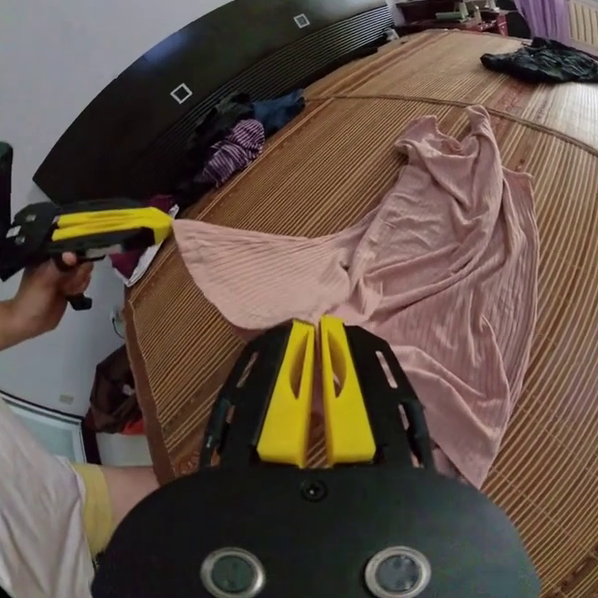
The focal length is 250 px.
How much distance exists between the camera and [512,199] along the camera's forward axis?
0.780ft

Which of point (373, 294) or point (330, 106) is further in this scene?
point (330, 106)

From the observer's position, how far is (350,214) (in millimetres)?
376

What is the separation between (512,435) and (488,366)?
0.244 feet

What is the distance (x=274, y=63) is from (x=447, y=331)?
1.14 metres

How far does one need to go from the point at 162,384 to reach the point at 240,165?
553 millimetres

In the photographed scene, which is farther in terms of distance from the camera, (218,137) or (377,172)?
(218,137)

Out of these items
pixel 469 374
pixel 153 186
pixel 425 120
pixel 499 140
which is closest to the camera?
pixel 469 374

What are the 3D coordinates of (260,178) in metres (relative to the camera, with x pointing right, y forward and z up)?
(-0.092, 0.543, 0.279)

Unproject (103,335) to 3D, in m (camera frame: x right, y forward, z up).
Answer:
(-1.063, 1.127, -0.205)

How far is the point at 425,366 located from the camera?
228 mm

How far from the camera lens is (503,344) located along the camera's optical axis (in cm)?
20.0

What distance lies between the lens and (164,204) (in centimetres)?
61.7

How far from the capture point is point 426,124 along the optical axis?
353mm

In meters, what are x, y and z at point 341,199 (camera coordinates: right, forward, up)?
(0.070, 0.398, 0.166)

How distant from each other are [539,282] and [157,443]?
0.59m

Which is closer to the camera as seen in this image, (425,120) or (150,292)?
(425,120)

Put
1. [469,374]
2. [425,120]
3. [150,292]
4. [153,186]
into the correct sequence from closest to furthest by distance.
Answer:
[469,374]
[425,120]
[150,292]
[153,186]

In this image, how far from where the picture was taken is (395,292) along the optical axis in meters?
0.28

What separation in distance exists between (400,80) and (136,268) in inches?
34.64

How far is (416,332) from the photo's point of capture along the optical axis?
24.8 cm

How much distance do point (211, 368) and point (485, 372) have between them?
1.188 feet

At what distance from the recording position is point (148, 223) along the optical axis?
0.616ft
